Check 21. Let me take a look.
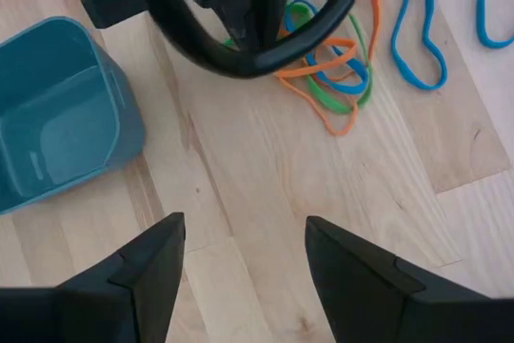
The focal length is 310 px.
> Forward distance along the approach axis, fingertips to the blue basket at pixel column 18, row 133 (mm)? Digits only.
169
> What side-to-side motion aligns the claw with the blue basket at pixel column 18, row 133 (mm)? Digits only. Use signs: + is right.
-188
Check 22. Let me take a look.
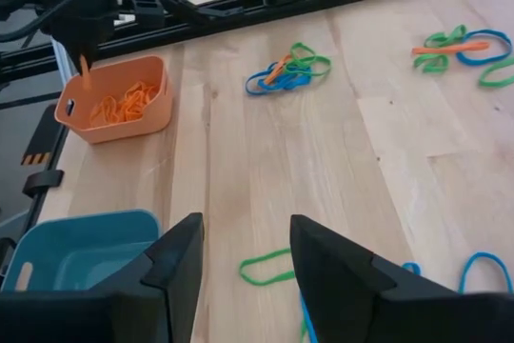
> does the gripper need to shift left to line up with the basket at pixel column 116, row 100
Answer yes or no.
Yes.
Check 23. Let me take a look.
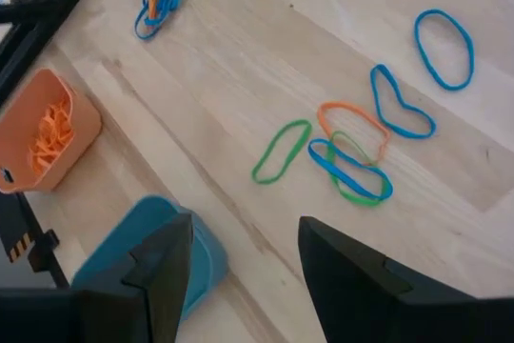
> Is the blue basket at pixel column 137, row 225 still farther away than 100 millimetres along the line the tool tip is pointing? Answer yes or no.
Yes.
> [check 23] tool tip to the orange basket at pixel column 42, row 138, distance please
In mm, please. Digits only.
413
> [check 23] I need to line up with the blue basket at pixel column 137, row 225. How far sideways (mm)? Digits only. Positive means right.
-93
